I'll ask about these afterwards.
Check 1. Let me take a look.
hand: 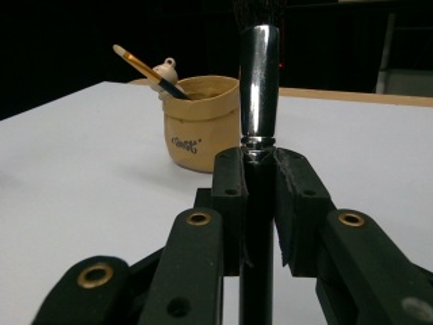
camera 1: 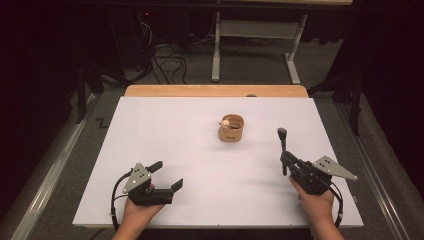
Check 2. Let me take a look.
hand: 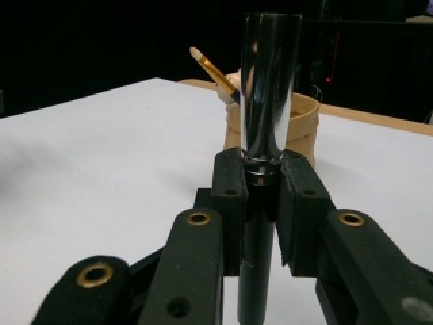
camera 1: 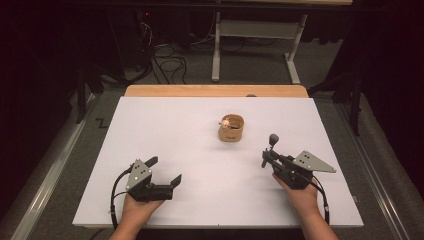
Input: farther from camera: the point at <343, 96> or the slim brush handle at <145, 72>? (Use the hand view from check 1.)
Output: the point at <343, 96>
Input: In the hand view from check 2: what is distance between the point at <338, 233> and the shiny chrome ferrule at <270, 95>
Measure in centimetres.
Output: 4.1cm
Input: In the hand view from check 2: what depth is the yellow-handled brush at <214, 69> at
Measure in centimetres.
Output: 21.1cm
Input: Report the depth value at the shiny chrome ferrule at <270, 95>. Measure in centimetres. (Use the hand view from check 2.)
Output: 8.2cm
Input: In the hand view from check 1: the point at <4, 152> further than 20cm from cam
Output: yep
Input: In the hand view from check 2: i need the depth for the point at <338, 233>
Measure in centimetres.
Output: 6.1cm
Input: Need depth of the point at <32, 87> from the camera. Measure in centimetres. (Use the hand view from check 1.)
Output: 115.1cm
